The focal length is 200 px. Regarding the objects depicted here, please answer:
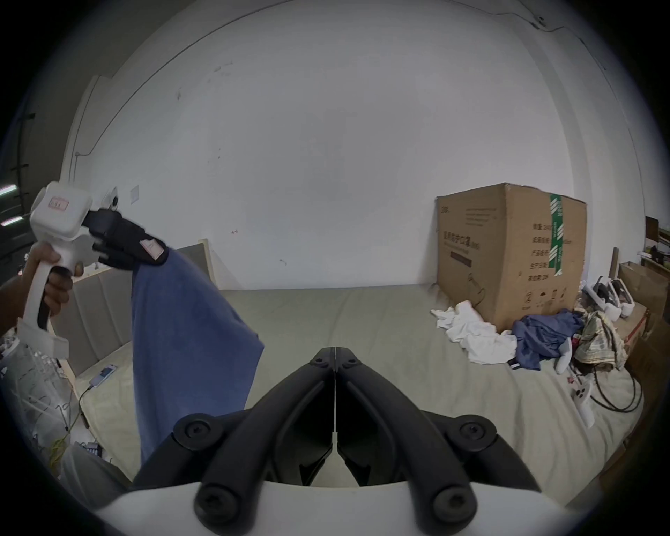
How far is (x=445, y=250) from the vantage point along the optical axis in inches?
36.78

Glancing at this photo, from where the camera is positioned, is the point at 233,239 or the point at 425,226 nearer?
the point at 425,226

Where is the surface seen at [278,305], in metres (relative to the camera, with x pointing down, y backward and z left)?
(0.186, -0.960, 0.284)

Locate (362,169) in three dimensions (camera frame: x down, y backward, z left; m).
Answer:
(-0.548, -1.006, -0.155)

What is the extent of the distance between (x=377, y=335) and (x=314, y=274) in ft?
2.111

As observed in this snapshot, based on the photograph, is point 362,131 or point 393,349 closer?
point 393,349

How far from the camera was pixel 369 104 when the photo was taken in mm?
887

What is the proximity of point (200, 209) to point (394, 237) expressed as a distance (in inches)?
52.91

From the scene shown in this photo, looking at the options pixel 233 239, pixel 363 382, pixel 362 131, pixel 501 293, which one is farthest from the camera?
pixel 233 239

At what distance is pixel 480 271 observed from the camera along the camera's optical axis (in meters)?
0.588

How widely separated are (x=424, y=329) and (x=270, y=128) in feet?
4.444

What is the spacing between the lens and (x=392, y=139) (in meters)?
0.931

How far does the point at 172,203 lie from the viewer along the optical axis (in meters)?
1.212

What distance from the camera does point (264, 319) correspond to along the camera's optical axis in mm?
822

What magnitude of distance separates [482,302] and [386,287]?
0.566 m

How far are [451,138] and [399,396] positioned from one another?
132.1cm

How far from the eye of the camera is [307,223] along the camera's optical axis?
3.695 feet

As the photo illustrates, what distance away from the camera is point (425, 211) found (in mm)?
1016

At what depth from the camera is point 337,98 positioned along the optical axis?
2.956ft

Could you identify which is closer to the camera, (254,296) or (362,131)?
(362,131)

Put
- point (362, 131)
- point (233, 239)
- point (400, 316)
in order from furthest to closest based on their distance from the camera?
point (233, 239), point (362, 131), point (400, 316)

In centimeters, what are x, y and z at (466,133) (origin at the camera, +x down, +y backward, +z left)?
(-81.2, -83.6, -79.4)

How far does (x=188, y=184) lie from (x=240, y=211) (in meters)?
0.575
